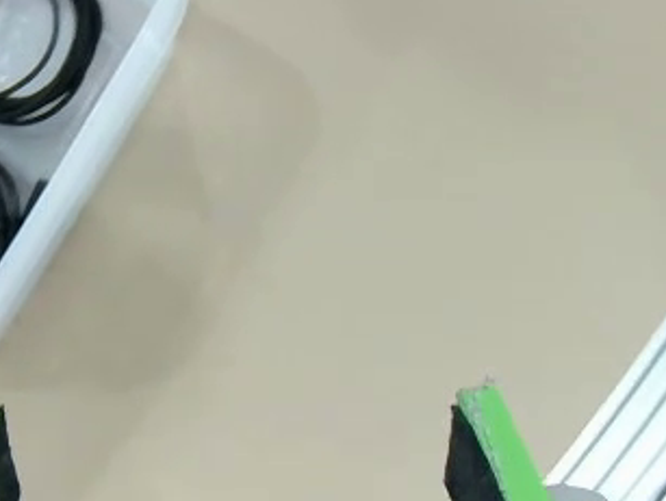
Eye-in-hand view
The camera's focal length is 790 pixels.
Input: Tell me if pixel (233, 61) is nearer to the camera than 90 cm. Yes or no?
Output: yes
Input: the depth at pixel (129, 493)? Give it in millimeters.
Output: 481 mm
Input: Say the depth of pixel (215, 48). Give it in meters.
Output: 0.491 m
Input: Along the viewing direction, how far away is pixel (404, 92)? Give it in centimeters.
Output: 49.5 cm
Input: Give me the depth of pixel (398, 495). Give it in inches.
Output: 19.2 in
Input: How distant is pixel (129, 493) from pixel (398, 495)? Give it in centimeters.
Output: 17.2 cm
